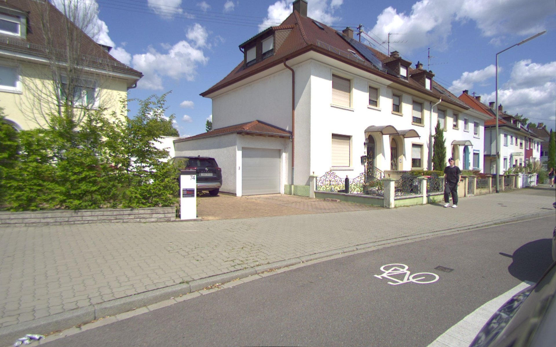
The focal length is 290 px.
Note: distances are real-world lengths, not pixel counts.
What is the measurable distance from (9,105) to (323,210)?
15.1 metres

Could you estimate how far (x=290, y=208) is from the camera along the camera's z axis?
30.8 ft

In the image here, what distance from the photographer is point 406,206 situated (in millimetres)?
10163

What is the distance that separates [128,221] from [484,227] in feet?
29.4

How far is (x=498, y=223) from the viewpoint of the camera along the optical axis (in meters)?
8.32

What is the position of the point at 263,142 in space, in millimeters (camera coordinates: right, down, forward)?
(-475, -1234, 13337)

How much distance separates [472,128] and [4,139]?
102 feet

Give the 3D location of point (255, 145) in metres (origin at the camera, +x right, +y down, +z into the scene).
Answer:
(-0.85, -1.11, 13.05)

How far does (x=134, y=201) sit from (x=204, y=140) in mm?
8539

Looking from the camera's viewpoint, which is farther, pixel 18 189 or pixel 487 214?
pixel 487 214

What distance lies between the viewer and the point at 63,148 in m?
6.25

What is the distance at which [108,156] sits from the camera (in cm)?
659

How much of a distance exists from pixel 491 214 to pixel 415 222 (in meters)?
3.39

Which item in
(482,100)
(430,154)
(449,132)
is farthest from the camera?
(482,100)

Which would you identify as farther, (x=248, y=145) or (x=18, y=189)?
(x=248, y=145)

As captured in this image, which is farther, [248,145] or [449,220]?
[248,145]

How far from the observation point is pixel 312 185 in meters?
12.7

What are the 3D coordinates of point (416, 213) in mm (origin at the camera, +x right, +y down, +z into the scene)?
(4395, 1298, 8883)

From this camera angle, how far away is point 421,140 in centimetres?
1975

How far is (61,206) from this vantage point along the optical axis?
640cm

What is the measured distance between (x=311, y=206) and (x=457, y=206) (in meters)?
5.41

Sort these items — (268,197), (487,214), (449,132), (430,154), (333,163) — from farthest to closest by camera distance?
(449,132) → (430,154) → (333,163) → (268,197) → (487,214)

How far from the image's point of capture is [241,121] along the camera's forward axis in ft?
56.7
